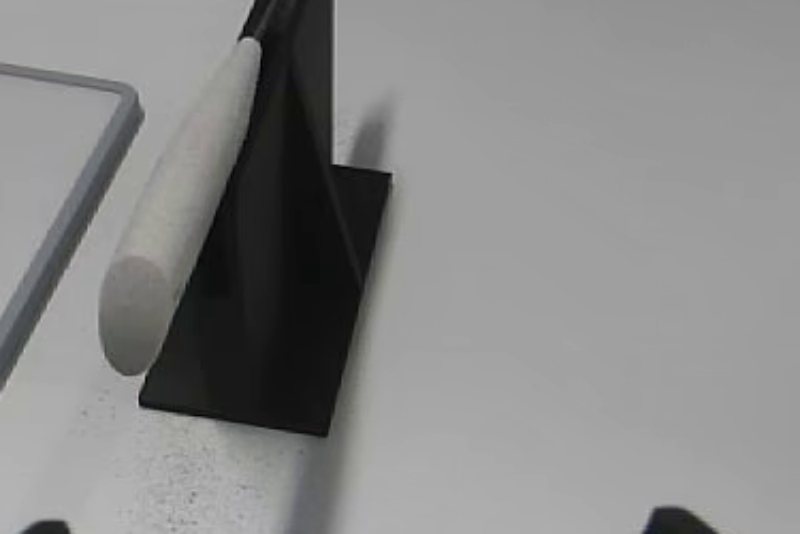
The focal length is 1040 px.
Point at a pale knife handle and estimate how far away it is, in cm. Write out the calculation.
Location: (150, 270)
Edges: (145, 189), (212, 216)
Size in the image = √((212 - 145)² + (216 - 189)²) = 72 px
Real size ≈ 2.0 cm
Depth = focal length × real size / size in the image = 1040 × 2.0 / 72 = 28.9 cm
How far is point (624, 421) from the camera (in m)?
0.426
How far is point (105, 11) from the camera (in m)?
0.580
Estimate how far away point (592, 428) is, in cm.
42.3
